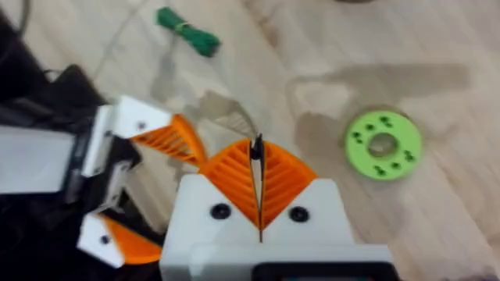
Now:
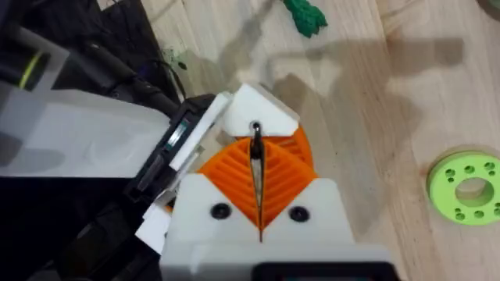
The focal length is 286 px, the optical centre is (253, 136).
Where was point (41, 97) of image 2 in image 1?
out of view
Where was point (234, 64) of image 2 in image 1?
[163, 95]
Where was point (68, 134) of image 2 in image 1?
out of view
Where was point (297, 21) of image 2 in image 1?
[197, 47]
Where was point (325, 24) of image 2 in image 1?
[219, 43]
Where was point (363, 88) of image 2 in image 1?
[266, 85]
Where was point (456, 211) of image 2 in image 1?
[376, 168]
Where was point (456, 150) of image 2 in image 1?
[359, 115]
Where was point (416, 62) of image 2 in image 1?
[299, 52]
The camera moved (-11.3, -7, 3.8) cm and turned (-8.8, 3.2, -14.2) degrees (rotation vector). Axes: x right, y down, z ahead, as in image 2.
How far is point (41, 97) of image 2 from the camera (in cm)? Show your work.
Same point in image 1: out of view, so can't triangulate
Estimated depth ≈ 14.0 cm
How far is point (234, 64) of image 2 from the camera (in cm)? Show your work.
Same point in image 1: (163, 95)
Lens distortion: small
Without the rotation = (163, 95) rotated by (8.8, -3.2, 14.2) degrees = (160, 23)
Parallax in x = 160 − 234 = -74 px
Pixels from centre = 160 − 253 = -93 px
Depth = (focal length × move right − pixels from centre × move ahead) ÷ parallax = (286 × (-11.3) − (-93) × 3.8) ÷ (-74) = (-3231.8 − (-353.4)) ÷ (-74) = -2878.4 ÷ (-74) = 38.9 cm
